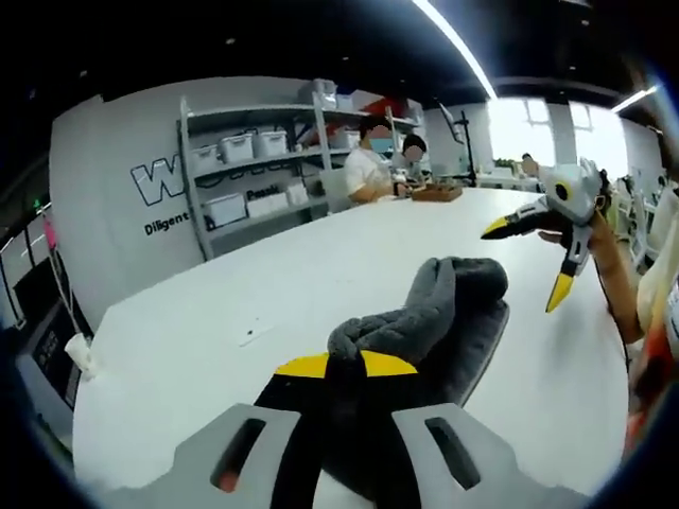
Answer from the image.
Between pixel (523, 304) and pixel (196, 112), the object deeper in the scene is pixel (196, 112).
The camera is separated from pixel (472, 316) by 0.3 m.
From the look of it, pixel (380, 124) is 1.4 m from the camera.
